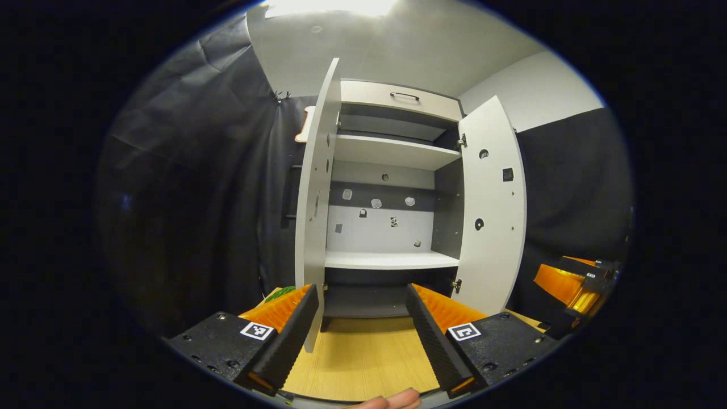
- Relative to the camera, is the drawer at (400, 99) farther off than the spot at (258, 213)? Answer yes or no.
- no
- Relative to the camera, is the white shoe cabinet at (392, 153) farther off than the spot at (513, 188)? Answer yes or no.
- yes
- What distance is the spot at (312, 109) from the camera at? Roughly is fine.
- 0.93 m
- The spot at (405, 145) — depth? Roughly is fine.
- 0.56 m
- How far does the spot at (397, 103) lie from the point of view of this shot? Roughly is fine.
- 0.54 m
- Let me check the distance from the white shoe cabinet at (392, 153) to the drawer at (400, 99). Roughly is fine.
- 0.24 m
